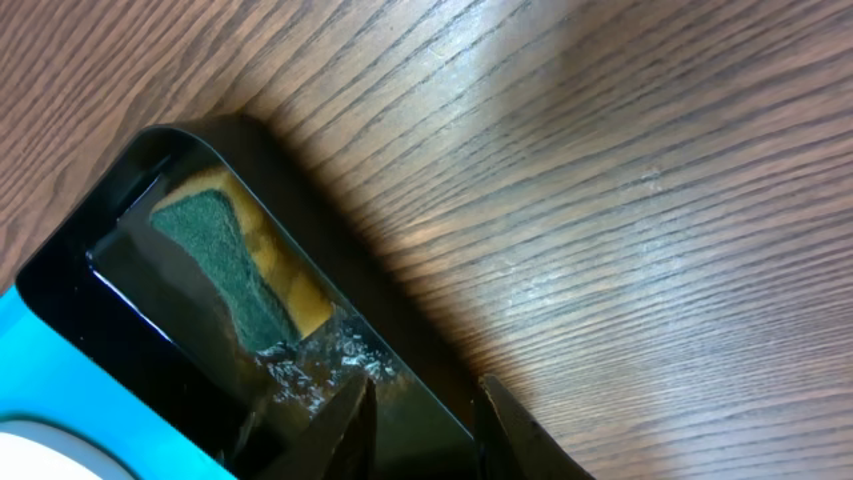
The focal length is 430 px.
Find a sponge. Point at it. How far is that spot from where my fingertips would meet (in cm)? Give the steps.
Where the fingertips would meet: pixel (421, 397), depth ≈ 9.5 cm
Sponge: pixel (208, 215), depth ≈ 19.6 cm
Forward = object depth - fingertip depth = 19.6 - 9.5 = 10.1 cm
Right of the fingertips ≈ -9.7 cm
Down from the fingertips ≈ -4.5 cm
Total distance = √(forward² + right² + down²) = √(10.1² + (-9.7)² + (-4.5)²) = 14.7 cm
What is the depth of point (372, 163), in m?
0.194
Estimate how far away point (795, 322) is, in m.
0.187
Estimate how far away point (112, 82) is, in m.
0.203
